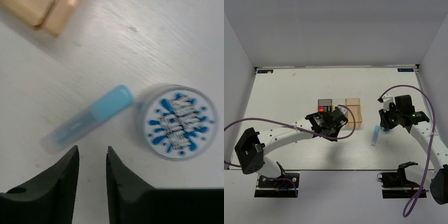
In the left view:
Counting only the direction the gripper points, the light blue pen near x=90, y=118 is ahead of the jaw tips by 76 mm.
To bring the tool in line with the blue-and-white roll near x=177, y=120, nudge it right.
The lateral shift required before the jaws line up with the light blue pen near x=90, y=118 is 6 mm to the left.
Along the tool axis, the blue-and-white roll near x=177, y=120 sits beyond the tool tip by 36 mm.
